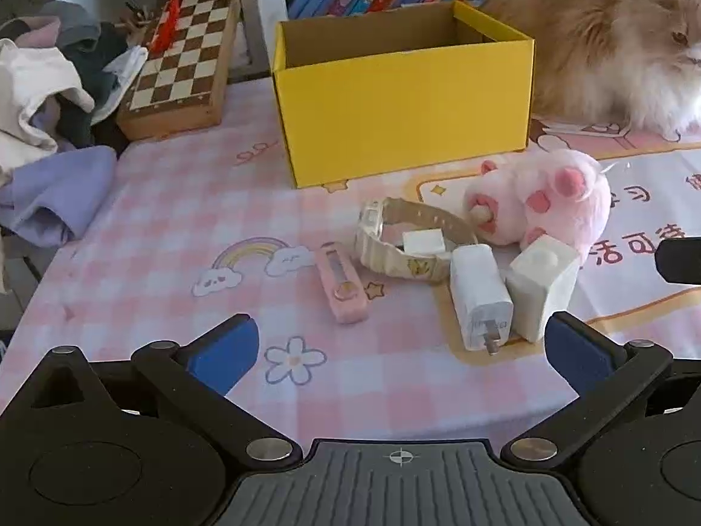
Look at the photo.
Tell me how far into the scene the long-haired ginger cat at [632, 50] sits, measured from the camera. Give it in inches. Digits only. 17.0
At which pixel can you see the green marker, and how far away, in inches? No green marker visible
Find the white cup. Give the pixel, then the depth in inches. No white cup in view
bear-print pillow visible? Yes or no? No
Do you have the pink fluffy plush toy in sight? Yes or no? Yes
Find the open yellow cardboard box and give the pixel. [402, 106]
